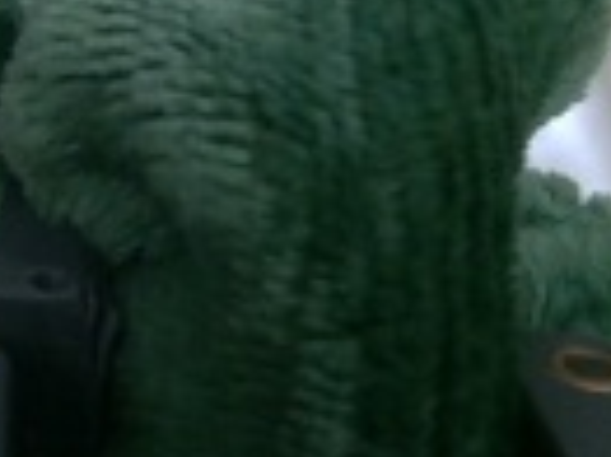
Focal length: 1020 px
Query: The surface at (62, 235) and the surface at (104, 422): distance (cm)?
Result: Approximately 1.5 centimetres.
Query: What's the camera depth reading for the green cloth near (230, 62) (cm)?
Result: Roughly 6.9 centimetres from the viewpoint.
